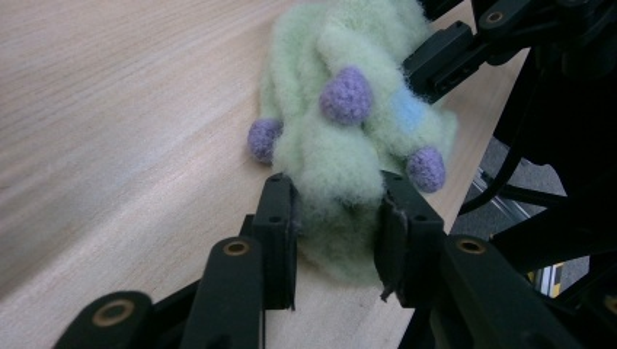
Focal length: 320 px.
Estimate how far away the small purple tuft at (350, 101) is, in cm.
10.0
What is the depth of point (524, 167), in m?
1.389
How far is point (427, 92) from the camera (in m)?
0.115
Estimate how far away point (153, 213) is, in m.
0.101
